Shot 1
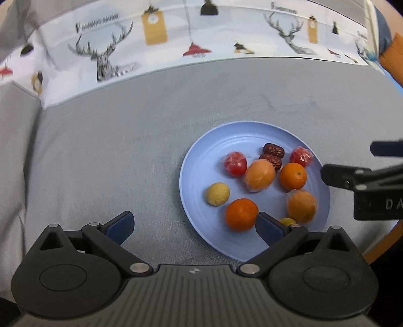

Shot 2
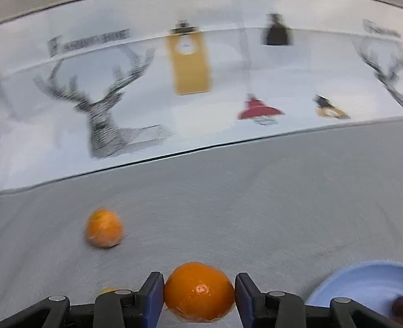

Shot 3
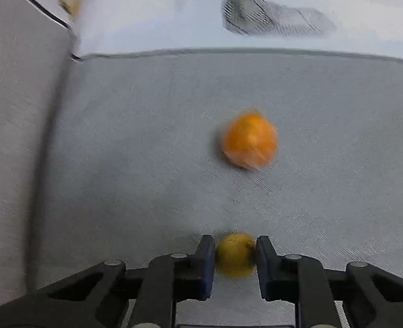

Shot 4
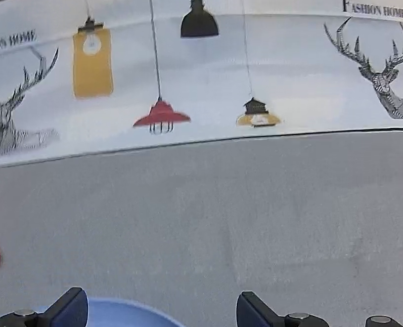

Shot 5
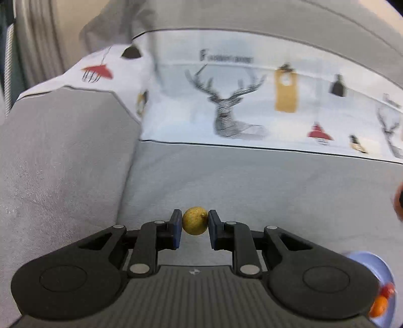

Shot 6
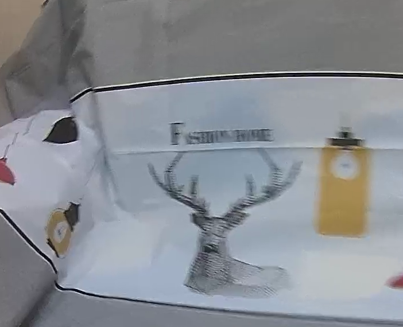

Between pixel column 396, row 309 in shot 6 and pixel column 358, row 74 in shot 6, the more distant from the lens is pixel column 358, row 74 in shot 6.
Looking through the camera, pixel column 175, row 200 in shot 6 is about 58 centimetres away.
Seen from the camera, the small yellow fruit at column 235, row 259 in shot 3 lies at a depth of 14 centimetres.
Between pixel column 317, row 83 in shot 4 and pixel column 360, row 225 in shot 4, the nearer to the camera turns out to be pixel column 360, row 225 in shot 4.
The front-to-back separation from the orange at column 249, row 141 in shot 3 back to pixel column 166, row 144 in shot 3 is 4 centimetres.
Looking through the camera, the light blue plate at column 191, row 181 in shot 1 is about 23 centimetres away.
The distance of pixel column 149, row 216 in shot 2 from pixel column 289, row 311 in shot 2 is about 26 centimetres.
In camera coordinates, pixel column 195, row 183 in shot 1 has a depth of 23 centimetres.
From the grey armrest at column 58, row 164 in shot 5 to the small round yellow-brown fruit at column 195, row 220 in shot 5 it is 17 centimetres.
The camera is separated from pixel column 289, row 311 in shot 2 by 9 centimetres.
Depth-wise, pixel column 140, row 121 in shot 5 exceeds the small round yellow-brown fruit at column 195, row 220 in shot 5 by 20 centimetres.
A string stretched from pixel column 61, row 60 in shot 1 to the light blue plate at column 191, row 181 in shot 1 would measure 52 centimetres.
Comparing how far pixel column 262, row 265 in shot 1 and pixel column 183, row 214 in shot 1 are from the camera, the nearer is pixel column 262, row 265 in shot 1.
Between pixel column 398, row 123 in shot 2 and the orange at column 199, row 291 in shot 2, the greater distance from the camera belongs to pixel column 398, row 123 in shot 2.
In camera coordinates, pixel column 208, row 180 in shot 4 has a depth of 42 centimetres.
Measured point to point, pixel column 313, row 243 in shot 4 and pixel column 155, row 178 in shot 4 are 19 centimetres apart.
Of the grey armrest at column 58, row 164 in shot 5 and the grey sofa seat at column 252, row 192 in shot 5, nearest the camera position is the grey armrest.
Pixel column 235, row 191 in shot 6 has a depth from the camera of 55 centimetres.
